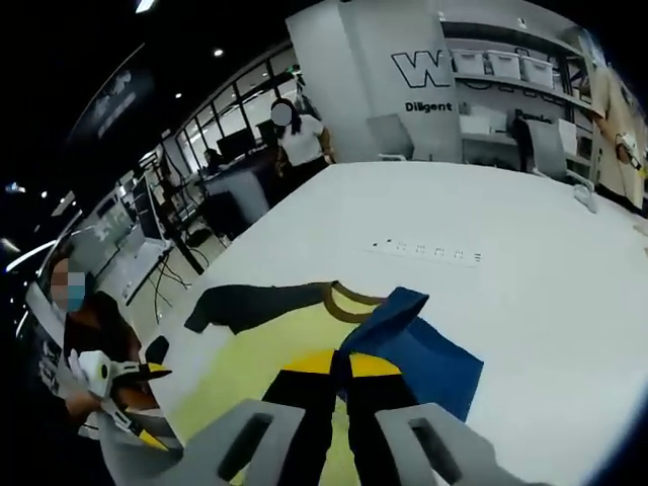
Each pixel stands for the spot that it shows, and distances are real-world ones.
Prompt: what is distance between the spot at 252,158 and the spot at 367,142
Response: 1375 millimeters

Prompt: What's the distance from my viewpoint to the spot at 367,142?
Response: 2135 millimeters

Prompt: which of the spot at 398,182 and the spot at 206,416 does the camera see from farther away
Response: The spot at 398,182

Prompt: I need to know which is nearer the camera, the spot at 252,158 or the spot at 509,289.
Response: The spot at 509,289

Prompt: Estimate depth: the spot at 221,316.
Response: 416 millimeters

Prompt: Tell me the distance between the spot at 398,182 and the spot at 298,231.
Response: 391 millimeters

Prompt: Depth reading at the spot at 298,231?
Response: 611 millimeters

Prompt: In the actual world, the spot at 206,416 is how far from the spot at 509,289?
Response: 579 millimeters

